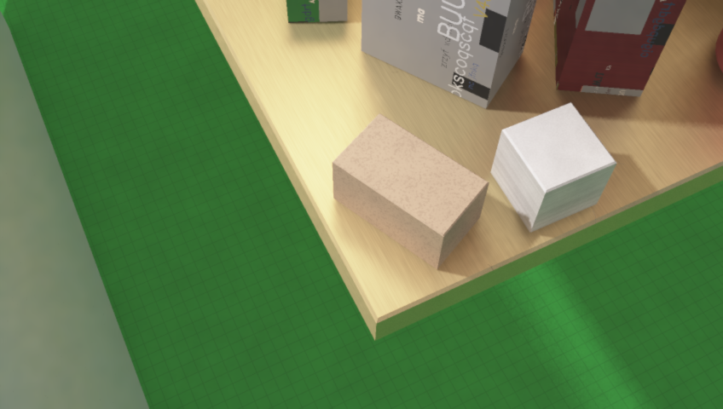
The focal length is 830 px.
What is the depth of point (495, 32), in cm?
48.4
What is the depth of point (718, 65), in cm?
56.5
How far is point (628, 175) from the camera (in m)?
0.519
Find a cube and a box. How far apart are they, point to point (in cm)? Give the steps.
Cube: pixel (552, 166), depth ~ 46.5 cm
Box: pixel (408, 189), depth ~ 46.3 cm
Gap in the image plane ~ 8.1 cm
Depth gap = 46.5 - 46.3 = 0.2 cm
Distance = sqrt(gap in the image plane**2 + depth gap**2) = sqrt(8.1**2 + 0.2**2) = 8.1 cm
